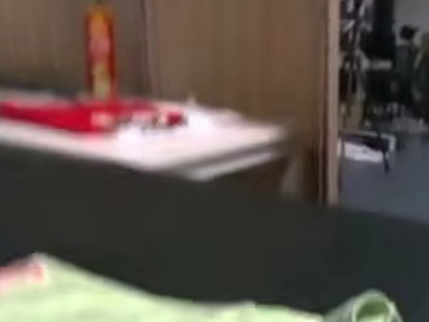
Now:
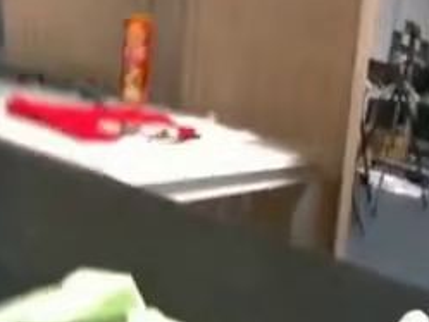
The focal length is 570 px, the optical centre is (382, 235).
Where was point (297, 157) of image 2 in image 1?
[280, 132]
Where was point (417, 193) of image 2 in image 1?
[378, 158]
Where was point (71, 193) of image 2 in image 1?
[102, 182]
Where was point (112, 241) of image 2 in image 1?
[162, 215]
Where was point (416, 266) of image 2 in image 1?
hidden
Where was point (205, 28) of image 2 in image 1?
[164, 15]
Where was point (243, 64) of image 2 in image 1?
[207, 47]
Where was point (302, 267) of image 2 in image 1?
[329, 218]
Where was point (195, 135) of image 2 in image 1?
[182, 119]
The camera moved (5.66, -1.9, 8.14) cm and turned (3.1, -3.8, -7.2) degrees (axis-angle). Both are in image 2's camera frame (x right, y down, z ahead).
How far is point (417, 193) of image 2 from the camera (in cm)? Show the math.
Same point in image 1: (378, 158)
Lens distortion: small
With the camera's turn undone = (378, 158) rotated by (-3.1, 3.8, 7.2) degrees = (423, 191)
Disparity in x = 423 - 417 = 6 px, too small to triangulate
Estimated depth: about 471.4 cm
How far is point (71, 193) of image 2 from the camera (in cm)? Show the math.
Same point in image 1: (102, 182)
Lens distortion: small
With the camera's turn undone = (102, 182) rotated by (-3.1, 3.8, 7.2) degrees = (155, 183)
Disparity in x = 155 - 71 = 84 px
Pixels from centre = 155 - 382 = -227 px
Depth = (focal length * move right - pixels from centre * move ahead) / disparity = (570 * 5.66 - (-227) * 8.14) / 84 = (3226.2 - (-1847.78)) / 84 = 5073.98 / 84 = 60.4 cm
